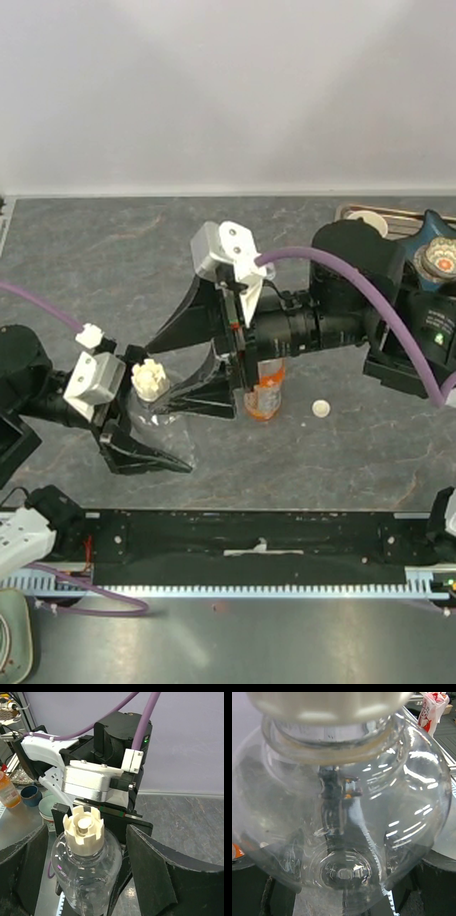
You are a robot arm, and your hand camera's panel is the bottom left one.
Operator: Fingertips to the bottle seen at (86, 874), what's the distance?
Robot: 3.6 cm in a straight line.
